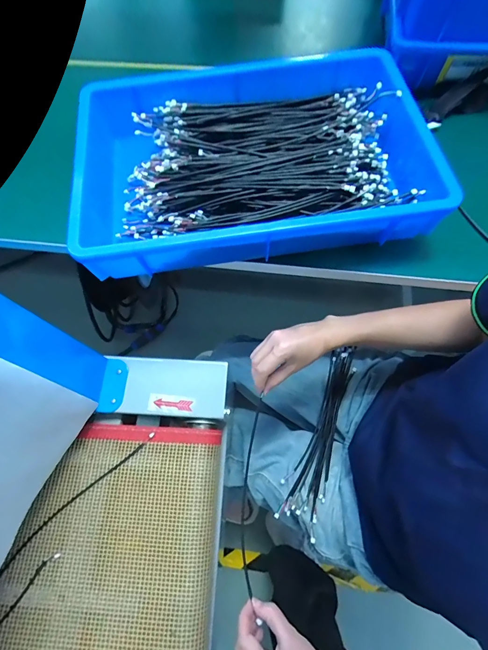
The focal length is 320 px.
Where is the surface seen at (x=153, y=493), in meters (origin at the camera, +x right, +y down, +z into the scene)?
(-0.129, 0.240, 0.456)

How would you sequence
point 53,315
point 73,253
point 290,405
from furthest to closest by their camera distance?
point 53,315 → point 290,405 → point 73,253

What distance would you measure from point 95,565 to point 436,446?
1.449 ft

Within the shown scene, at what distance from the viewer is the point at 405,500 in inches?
13.04

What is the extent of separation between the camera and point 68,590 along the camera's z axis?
1.329ft

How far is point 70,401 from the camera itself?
1.312 ft

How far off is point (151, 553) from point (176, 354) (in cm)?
80.9

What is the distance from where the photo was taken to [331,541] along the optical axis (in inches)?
19.51

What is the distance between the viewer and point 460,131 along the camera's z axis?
0.546 meters

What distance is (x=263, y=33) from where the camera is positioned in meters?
0.743

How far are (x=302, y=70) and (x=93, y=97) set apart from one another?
0.305 m

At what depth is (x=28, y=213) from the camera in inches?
18.24

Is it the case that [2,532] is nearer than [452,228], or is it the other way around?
[2,532]

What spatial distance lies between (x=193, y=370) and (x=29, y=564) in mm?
323

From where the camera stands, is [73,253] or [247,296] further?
[247,296]

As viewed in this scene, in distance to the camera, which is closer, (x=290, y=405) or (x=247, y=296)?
(x=290, y=405)

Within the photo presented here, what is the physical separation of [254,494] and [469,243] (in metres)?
0.512

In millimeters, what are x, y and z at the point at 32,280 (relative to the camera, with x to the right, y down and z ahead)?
(-638, -133, 965)

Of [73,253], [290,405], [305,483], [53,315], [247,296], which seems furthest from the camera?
[247,296]

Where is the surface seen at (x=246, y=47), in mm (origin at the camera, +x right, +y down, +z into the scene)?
(6, -683, 786)

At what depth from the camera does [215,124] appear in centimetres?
46.9

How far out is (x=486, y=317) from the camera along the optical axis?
315 millimetres

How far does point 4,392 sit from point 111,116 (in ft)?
1.357
